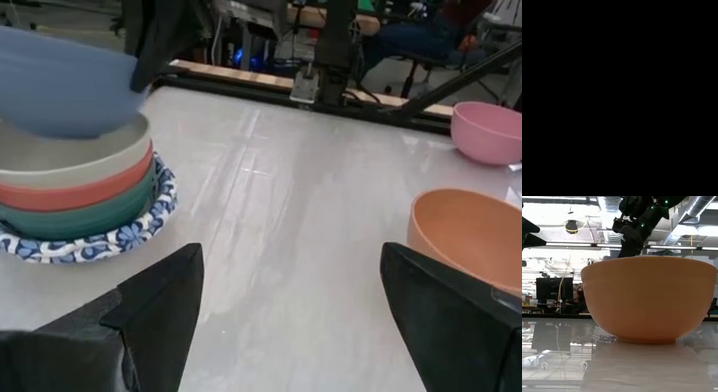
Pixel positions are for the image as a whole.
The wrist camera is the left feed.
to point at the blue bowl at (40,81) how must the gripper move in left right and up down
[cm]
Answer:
16 to the left / 5 up
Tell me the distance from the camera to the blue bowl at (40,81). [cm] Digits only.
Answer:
24
